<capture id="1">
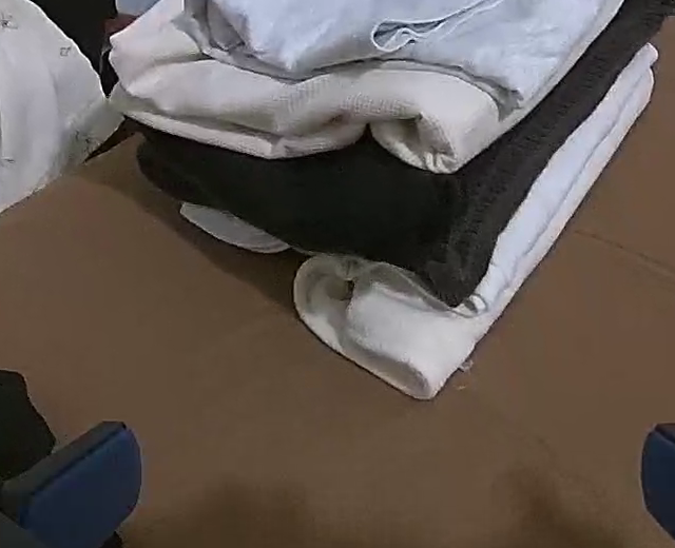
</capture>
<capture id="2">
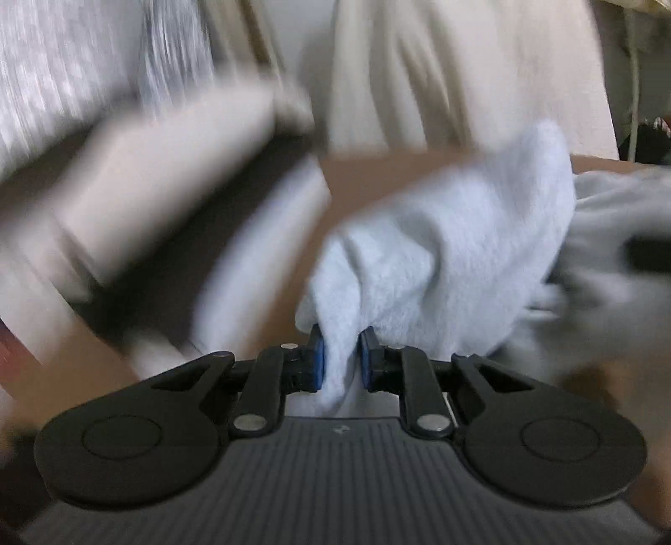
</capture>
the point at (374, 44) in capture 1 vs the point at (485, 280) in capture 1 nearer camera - the point at (374, 44) in capture 1
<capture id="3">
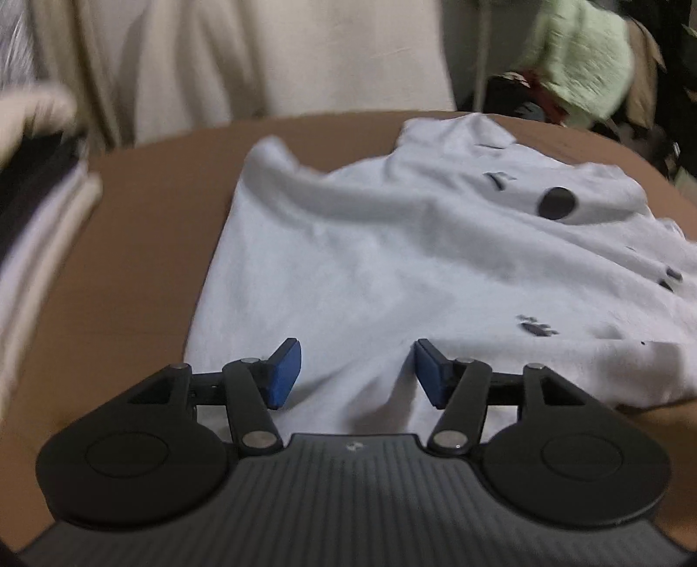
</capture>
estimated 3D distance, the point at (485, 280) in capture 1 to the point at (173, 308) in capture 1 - 20.4 cm
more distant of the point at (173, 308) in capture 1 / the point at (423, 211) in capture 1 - the point at (173, 308) in capture 1
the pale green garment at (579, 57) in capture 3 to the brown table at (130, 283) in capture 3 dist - 129.7 cm
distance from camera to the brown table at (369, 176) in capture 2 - 55.2 cm
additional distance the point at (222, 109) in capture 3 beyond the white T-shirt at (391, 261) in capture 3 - 46.6 cm
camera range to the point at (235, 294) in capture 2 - 31.6 cm
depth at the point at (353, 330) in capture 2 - 13.0 cm
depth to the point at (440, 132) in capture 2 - 73.9 cm
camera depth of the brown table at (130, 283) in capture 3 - 26.8 cm
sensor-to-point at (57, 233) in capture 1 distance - 59.1 cm
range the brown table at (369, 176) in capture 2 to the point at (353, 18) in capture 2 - 55.6 cm
